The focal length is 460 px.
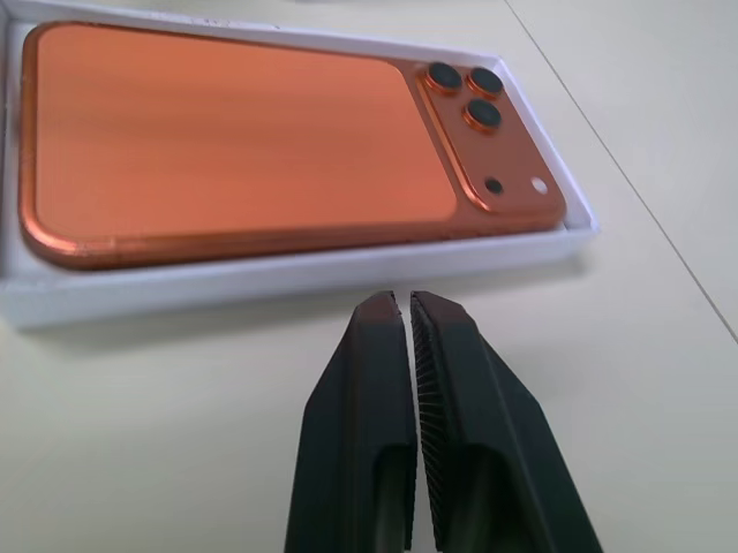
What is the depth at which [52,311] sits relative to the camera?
4.15 inches

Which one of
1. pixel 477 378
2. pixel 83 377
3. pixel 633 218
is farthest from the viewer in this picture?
pixel 633 218

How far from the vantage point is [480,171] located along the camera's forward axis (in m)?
0.157

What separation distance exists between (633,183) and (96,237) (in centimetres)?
23.3

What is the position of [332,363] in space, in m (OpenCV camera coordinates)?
(-0.005, 0.014, 0.073)

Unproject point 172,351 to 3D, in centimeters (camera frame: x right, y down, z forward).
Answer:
(-4.8, 1.9, 11.5)

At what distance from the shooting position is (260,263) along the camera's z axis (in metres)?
0.115

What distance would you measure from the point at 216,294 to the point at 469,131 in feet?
0.357

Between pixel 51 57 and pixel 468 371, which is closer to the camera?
pixel 468 371

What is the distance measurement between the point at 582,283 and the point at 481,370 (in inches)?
5.09

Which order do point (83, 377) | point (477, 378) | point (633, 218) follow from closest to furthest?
1. point (477, 378)
2. point (83, 377)
3. point (633, 218)

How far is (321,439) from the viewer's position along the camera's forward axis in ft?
0.202

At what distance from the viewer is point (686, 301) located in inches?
7.60

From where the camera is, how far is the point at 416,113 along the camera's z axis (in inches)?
6.52

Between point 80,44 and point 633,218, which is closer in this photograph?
point 80,44

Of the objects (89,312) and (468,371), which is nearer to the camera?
(468,371)

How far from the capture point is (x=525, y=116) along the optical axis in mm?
193

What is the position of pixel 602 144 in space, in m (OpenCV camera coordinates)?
(0.123, -0.068, 0.233)

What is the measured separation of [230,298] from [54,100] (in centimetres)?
6.8

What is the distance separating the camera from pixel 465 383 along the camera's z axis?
6.5 cm

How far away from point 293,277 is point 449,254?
0.050 metres

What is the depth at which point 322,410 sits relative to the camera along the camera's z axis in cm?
6.5

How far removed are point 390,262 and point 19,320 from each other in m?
0.092
